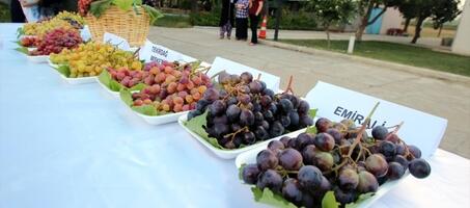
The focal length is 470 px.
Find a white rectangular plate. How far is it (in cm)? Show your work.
Pixel: (230, 152)
Edges: (178, 123), (303, 131)
Size in the image = √((303 - 178)² + (131 - 123)²) = 125 px
Physical size ≈ 23.1 cm
Distance = focal length × physical size / size in the image = 470 × 23.1 / 125 = 86.9 cm
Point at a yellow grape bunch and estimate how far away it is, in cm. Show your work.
Pixel: (94, 59)
Edges: (51, 59), (138, 59)
Size in the image = 138 - 51 = 87 px
Physical size ≈ 24.4 cm
Distance = focal length × physical size / size in the image = 470 × 24.4 / 87 = 131.8 cm
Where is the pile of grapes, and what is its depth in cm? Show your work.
Pixel: (249, 111)
Edges: (188, 113), (308, 114)
Size in the image = √((308 - 188)² + (114 - 113)²) = 120 px
Physical size ≈ 22.9 cm
Distance = focal length × physical size / size in the image = 470 × 22.9 / 120 = 89.7 cm
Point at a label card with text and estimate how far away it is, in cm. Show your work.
Pixel: (383, 114)
Edges: (308, 93), (442, 135)
Size in the image = √((442 - 308)² + (135 - 93)²) = 140 px
Physical size ≈ 29.3 cm
Distance = focal length × physical size / size in the image = 470 × 29.3 / 140 = 98.4 cm
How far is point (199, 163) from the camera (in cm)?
88.3
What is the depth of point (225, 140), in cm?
88.0
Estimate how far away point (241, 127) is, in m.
0.871
